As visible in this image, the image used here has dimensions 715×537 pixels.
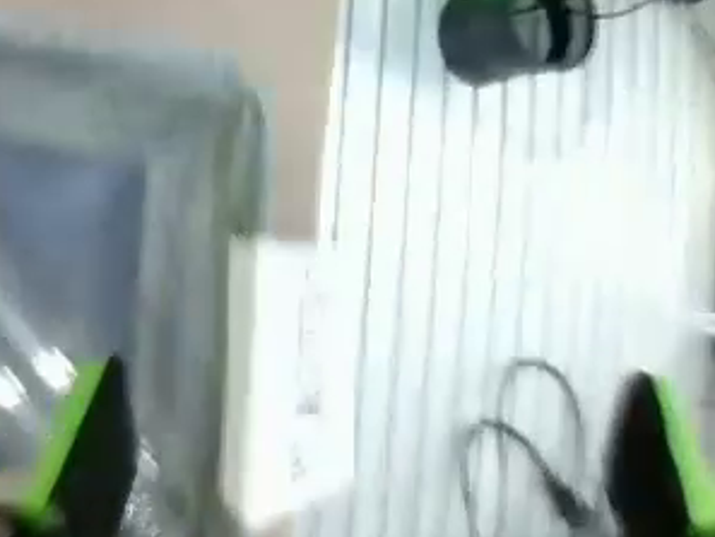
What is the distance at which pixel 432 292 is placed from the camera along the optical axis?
68.5 centimetres

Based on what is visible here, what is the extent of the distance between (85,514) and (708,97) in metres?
0.863

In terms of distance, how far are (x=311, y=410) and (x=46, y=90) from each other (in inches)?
7.52

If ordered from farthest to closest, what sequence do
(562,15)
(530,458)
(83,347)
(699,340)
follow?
(699,340) > (530,458) > (562,15) > (83,347)

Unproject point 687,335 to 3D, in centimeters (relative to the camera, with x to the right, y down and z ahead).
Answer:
(33.3, 7.3, 84.3)

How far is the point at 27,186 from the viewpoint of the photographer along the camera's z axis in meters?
0.390

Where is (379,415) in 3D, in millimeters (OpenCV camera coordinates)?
(17, 113, 669)

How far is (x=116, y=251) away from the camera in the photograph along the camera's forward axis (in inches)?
16.31

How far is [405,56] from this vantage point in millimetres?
657

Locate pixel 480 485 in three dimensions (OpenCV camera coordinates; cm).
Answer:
(10.4, 18.3, 71.8)

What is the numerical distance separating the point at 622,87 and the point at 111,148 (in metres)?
0.536

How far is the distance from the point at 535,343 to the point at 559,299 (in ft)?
0.146

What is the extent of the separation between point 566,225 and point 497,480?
229 mm

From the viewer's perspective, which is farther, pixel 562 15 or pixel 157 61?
pixel 562 15

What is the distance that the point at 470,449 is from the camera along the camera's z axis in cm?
71.3

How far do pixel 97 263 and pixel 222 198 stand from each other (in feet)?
0.234

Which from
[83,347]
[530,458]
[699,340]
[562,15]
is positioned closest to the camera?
[83,347]

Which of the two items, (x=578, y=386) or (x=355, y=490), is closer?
(x=355, y=490)

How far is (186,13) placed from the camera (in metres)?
0.426

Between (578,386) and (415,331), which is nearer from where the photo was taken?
(415,331)

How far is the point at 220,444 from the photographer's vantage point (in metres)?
0.406

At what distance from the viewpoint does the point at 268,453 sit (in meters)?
0.379

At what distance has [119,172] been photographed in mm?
412
